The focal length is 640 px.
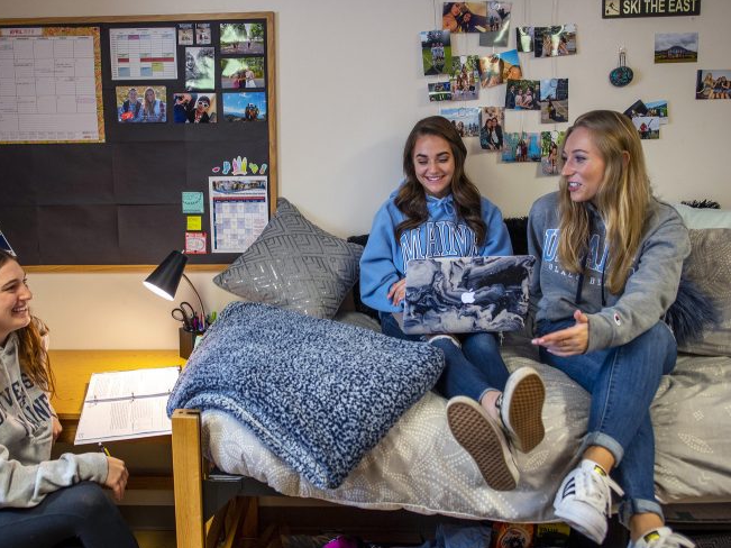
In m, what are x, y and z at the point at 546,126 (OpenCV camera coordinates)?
(0.64, -0.53, 2.34)

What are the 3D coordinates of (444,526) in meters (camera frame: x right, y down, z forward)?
(0.21, 0.69, 1.81)

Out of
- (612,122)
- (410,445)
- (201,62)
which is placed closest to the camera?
(410,445)

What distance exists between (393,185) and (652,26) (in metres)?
1.05

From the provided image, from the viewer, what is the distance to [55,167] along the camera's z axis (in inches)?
89.8

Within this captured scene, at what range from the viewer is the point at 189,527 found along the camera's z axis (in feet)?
5.01

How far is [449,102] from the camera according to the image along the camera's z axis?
2.30m

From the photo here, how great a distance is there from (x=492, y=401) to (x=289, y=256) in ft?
2.96

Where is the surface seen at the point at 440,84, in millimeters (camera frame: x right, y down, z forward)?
(264, -674, 2284)

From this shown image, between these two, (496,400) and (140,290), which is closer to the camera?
(496,400)

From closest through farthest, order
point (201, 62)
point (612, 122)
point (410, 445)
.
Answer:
point (410, 445) → point (612, 122) → point (201, 62)

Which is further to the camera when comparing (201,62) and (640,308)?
(201,62)

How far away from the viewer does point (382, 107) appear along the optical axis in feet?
7.58

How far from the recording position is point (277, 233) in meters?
2.21

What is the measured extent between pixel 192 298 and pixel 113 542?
1116 mm

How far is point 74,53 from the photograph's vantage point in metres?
2.21

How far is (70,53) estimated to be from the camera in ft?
7.24

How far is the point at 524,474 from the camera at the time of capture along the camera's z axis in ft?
4.87

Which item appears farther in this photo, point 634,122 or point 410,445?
point 634,122

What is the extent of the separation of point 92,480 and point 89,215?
1.17m

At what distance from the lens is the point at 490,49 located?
228 centimetres

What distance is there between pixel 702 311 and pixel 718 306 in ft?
0.27

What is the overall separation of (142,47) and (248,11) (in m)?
0.40
